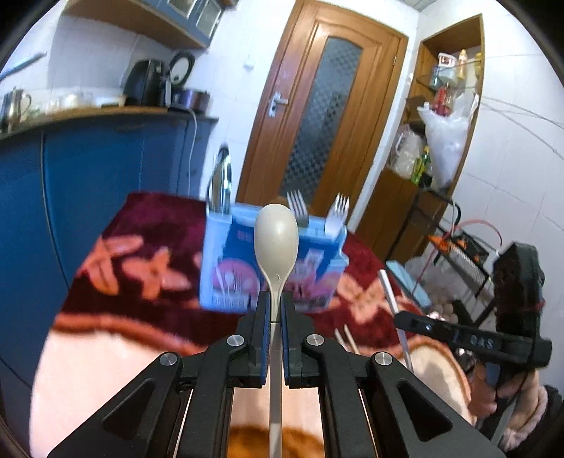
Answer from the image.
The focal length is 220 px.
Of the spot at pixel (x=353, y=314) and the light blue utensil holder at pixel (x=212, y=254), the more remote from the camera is the spot at pixel (x=353, y=314).
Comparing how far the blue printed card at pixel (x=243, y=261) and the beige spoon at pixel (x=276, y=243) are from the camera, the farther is the blue printed card.
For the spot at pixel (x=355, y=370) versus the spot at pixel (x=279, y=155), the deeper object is the spot at pixel (x=279, y=155).
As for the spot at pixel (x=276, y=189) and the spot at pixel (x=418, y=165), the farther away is the spot at pixel (x=276, y=189).
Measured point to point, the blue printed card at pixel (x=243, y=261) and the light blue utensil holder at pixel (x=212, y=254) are 35 mm apart.
